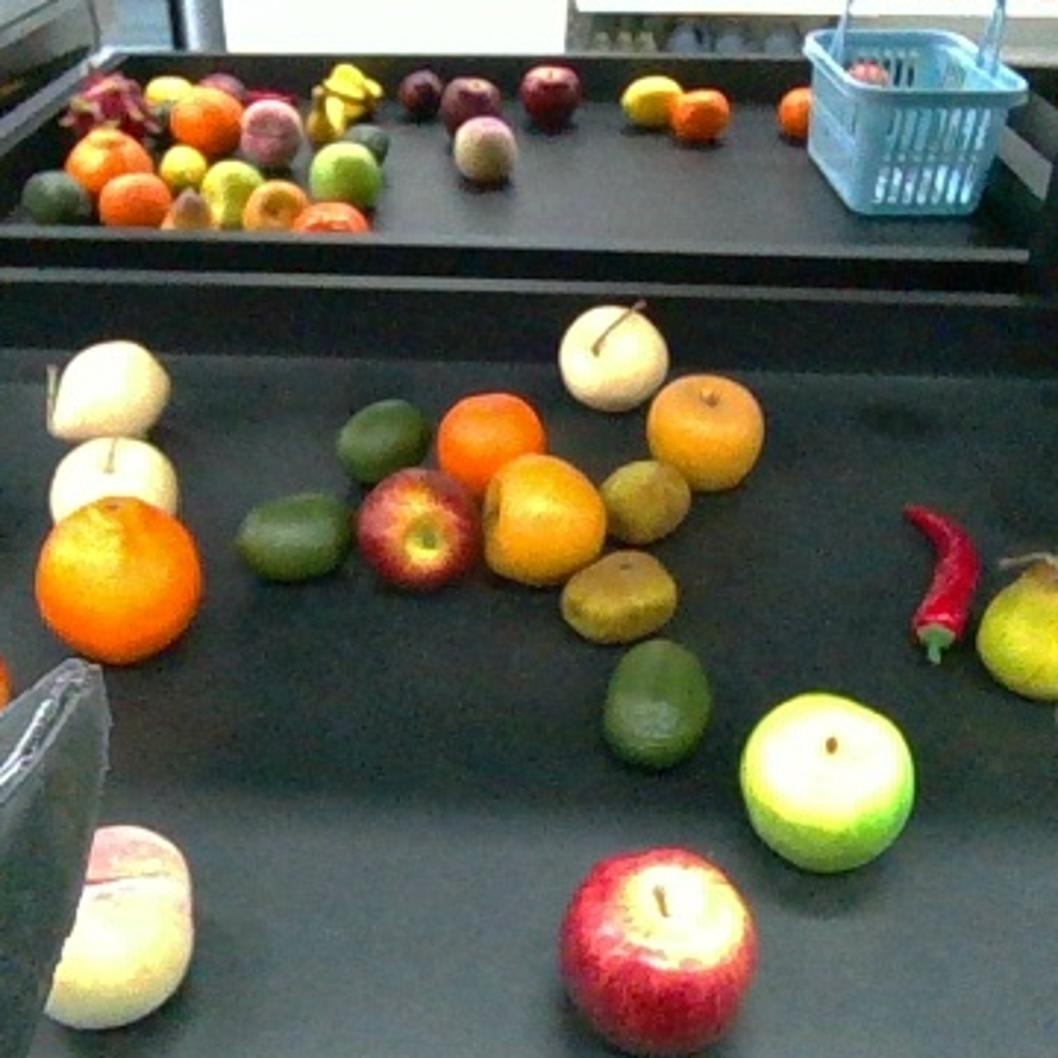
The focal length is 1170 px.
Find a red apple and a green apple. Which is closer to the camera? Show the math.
Red apple: pixel (656, 944), depth ~ 48.7 cm
Green apple: pixel (830, 780), depth ~ 57.2 cm
Depths: 48.7 < 57.2
Answer: red apple
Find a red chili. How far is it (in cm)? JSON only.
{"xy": [947, 574], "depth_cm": 76.4}
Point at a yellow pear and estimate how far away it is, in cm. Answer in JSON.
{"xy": [1044, 624], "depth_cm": 68.1}
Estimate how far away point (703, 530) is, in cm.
84.2
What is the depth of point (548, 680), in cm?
70.7
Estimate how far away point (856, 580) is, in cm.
79.0
